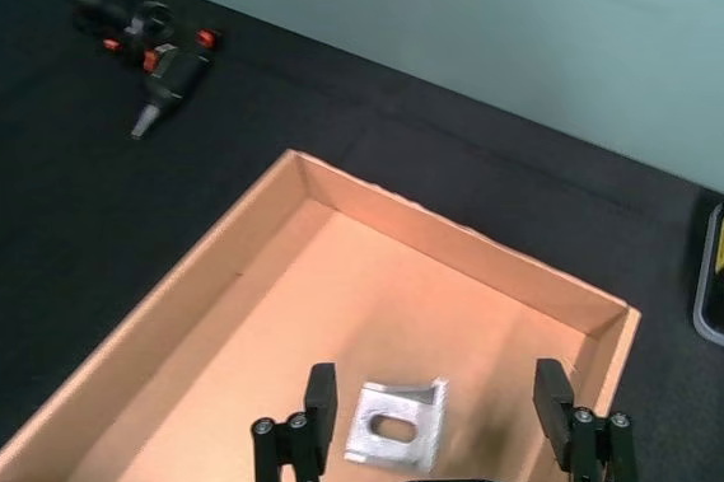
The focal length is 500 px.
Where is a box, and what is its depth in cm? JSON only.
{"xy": [323, 267], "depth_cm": 28.8}
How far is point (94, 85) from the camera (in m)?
0.386
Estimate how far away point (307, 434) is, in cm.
13.2
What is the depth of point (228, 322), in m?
0.268
